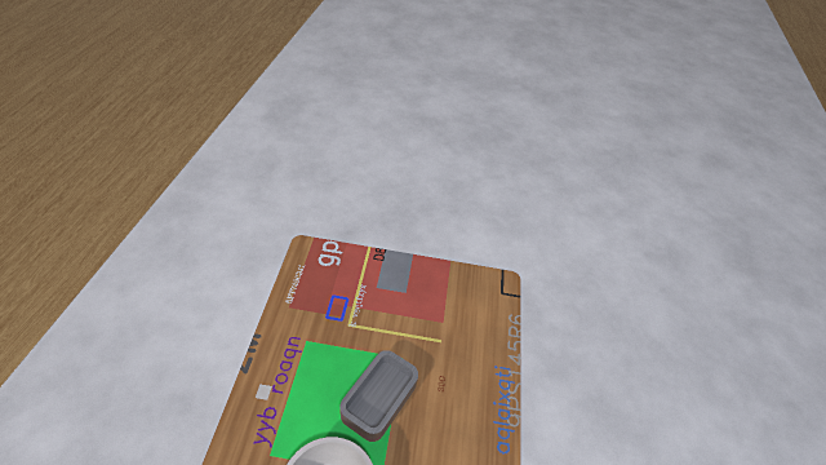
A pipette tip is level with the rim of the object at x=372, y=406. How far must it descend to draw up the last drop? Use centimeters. 1.5 cm.
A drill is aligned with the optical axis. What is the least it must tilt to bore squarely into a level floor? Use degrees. 41°.
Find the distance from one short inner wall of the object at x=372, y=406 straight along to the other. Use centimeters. 6.1 cm.
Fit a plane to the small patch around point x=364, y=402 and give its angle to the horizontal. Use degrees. 1°.
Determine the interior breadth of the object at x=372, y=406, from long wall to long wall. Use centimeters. 3.3 cm.
